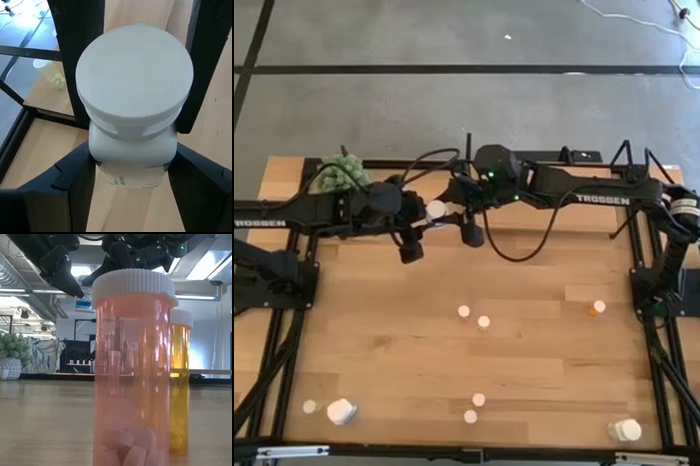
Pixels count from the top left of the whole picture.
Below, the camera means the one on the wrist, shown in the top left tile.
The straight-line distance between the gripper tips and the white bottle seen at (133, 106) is 0.051 metres.
